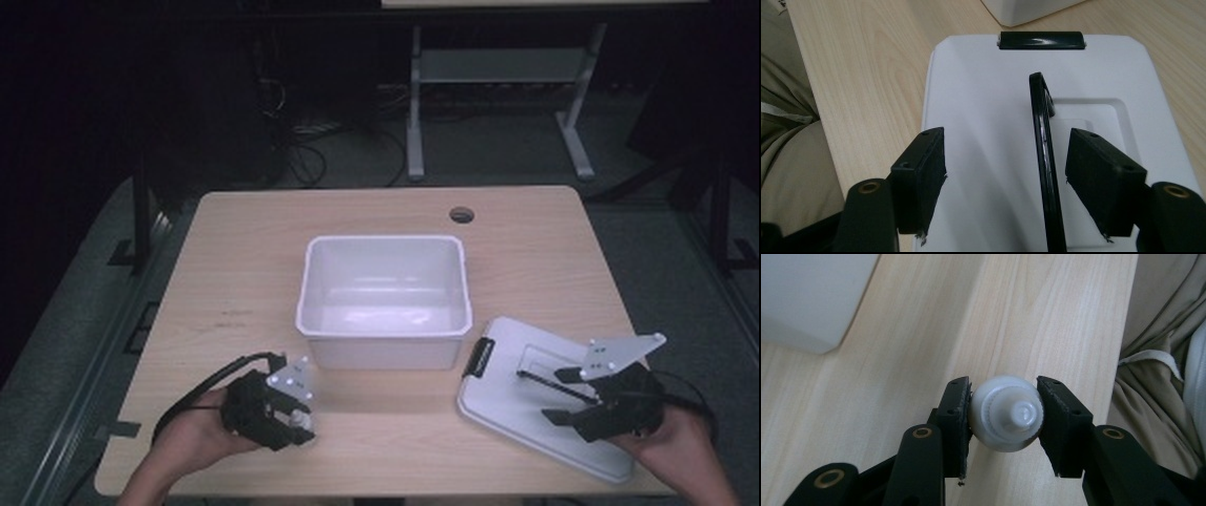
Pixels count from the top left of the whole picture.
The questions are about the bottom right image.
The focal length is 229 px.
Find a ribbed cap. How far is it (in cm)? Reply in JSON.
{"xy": [1005, 420], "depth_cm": 7.7}
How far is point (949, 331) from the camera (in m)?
0.15
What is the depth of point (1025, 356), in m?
0.15
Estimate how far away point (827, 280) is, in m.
0.11
